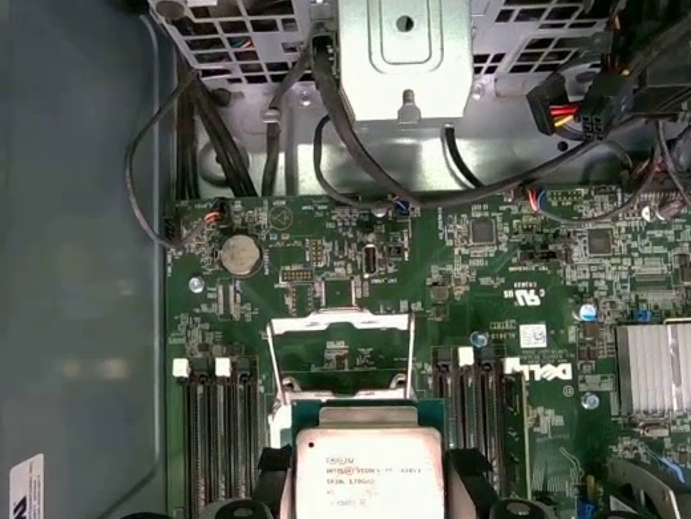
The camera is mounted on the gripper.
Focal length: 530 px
estimated 3D distance, the cpu cover at (340, 322) to the spot at (277, 409)	0.053 m
estimated depth of the spot at (239, 450)	0.259 m
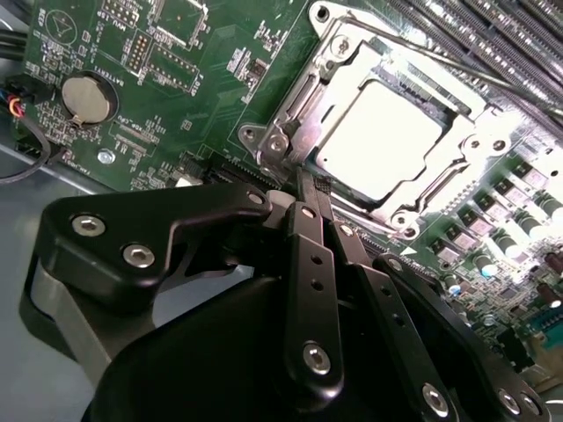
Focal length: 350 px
estimated 3D distance, the spot at (187, 47) to the round silver coin battery at (86, 98)	0.049 m
estimated depth of the round silver coin battery at (86, 98)	0.145 m
